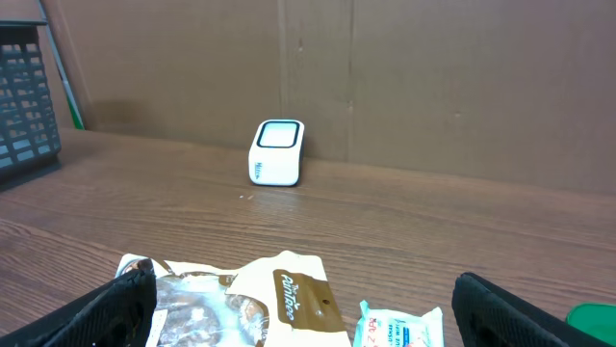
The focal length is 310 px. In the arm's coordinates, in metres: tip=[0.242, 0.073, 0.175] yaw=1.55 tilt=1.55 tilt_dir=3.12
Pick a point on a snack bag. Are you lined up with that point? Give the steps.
Snack bag: at (260, 299)
Where the gripper would land if lowered straight down: below the image
Error right in the image ≈ -0.045 m
Error up in the image ≈ 0.141 m
Image right, in the arm's axes = (cos(yaw), sin(yaw)) = (cos(1.55), sin(1.55)) = (0.021, 1.000)
Image up, in the arm's axes = (-sin(yaw), cos(yaw)) = (-1.000, 0.021)
Move = error right * image right + error up * image up = -0.045 * (0.021, 1.000) + 0.141 * (-1.000, 0.021) = (-0.142, -0.042) m
Target = tip + move = (0.242, 0.073) + (-0.142, -0.042) = (0.100, 0.031) m
Length of the move = sqrt((-0.142)^2 + (-0.042)^2) = 0.148 m
Lined up (within 0.02 m)? 0.148 >= 0.02, so no
